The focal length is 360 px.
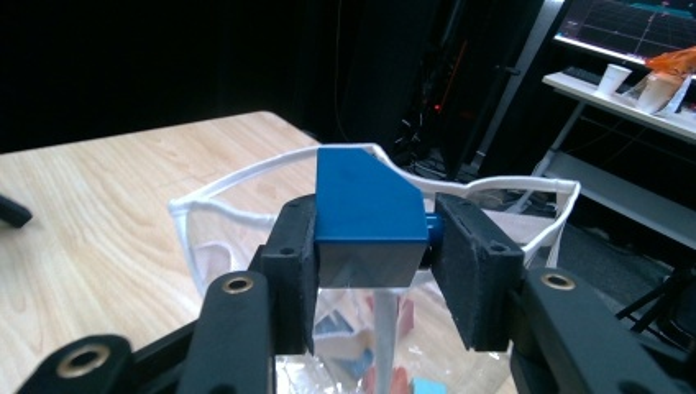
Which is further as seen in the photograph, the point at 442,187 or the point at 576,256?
the point at 576,256

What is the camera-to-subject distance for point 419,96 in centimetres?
197.4

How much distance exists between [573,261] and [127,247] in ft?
6.008

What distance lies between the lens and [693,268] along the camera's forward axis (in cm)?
86.7

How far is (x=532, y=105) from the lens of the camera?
1.787 meters

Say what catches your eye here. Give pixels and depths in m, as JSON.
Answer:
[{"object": "block", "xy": [366, 210], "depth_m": 0.095}]

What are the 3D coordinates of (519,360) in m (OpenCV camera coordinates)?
(0.033, 0.032, 0.068)

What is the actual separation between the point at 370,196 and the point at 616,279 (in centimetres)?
198.8

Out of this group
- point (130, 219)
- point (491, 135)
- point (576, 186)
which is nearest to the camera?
point (576, 186)

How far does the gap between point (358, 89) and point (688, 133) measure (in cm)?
119.2

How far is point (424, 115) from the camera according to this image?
2048 millimetres

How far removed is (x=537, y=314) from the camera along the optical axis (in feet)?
0.201

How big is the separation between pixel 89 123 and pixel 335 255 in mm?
1456

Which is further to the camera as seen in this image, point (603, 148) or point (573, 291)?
point (603, 148)

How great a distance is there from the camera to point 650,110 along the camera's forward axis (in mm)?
1164

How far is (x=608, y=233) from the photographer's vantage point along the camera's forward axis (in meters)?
1.880

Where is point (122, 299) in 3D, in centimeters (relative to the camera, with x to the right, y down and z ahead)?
(-21.1, 9.6, 33.3)

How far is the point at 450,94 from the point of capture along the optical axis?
1.995 meters
